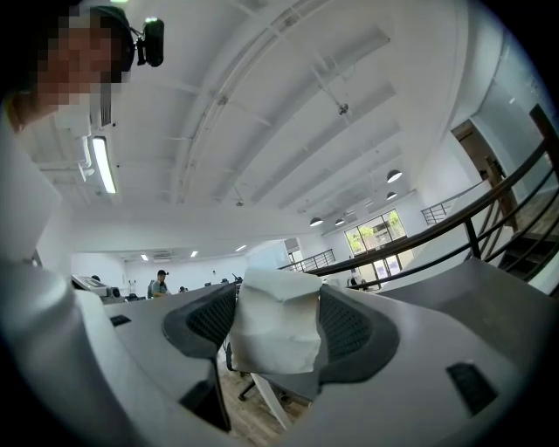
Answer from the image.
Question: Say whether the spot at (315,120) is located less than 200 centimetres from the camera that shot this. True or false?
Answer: False.

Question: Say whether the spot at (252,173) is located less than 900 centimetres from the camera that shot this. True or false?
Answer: True.

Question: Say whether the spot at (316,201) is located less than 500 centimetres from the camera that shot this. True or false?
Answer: False.

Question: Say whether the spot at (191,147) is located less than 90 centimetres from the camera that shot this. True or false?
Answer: False.

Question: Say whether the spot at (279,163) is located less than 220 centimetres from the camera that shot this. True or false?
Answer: False.

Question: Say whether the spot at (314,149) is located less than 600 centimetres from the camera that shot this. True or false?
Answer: True.

